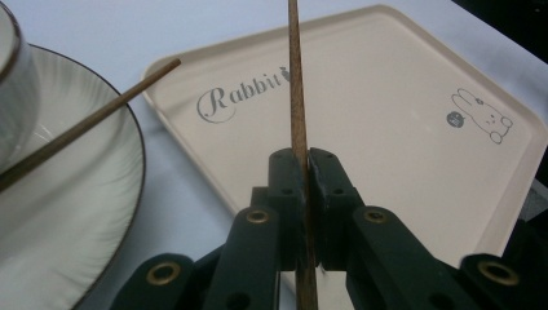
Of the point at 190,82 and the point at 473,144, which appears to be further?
the point at 473,144

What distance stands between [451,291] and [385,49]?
34.3 cm

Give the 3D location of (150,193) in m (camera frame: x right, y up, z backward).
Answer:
(-0.072, -0.023, -0.164)

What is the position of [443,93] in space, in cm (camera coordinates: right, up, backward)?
(19.7, 7.0, -31.9)

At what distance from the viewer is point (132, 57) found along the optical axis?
221mm

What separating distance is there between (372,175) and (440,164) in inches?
3.04

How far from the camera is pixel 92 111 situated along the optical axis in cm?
16.3

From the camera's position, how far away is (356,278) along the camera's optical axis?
0.073 m

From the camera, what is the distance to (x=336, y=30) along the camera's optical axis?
329mm

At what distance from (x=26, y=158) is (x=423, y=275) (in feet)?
0.563

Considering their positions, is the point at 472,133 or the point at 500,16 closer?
the point at 472,133

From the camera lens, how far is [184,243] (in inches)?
6.06

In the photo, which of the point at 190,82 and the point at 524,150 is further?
the point at 524,150

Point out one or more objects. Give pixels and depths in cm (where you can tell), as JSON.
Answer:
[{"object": "brown chopstick", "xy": [297, 97]}, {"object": "white plate", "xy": [83, 212], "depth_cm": 14.1}, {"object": "beige rabbit tray", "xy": [401, 129], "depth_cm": 26.0}]

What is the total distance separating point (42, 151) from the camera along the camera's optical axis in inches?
5.60

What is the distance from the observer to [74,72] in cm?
16.3

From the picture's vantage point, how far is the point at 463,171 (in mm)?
252
